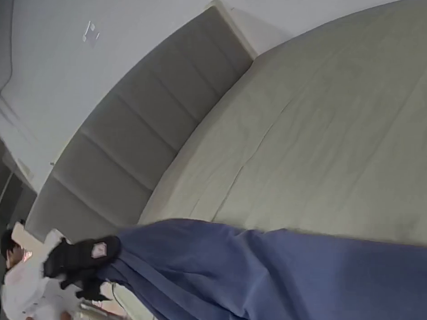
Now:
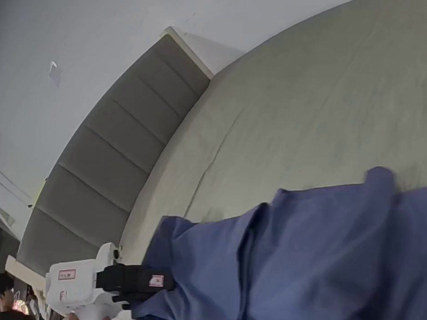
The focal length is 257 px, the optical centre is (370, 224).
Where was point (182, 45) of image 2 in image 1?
[227, 20]
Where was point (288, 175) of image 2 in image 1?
[358, 189]
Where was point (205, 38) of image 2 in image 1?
[254, 16]
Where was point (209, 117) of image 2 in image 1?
[252, 100]
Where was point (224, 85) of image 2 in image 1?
[269, 68]
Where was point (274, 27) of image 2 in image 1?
[329, 14]
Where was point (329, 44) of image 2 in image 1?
[397, 40]
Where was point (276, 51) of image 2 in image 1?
[333, 39]
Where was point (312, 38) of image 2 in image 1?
[375, 31]
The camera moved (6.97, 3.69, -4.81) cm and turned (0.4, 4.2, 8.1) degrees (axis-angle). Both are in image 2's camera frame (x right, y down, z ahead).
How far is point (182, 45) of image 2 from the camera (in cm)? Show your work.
In image 1: (227, 20)
Lens distortion: too large to triangulate
Estimated depth ≈ 81.0 cm
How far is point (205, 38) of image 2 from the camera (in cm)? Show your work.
In image 1: (254, 16)
Lens distortion: too large to triangulate
Estimated depth ≈ 83.5 cm
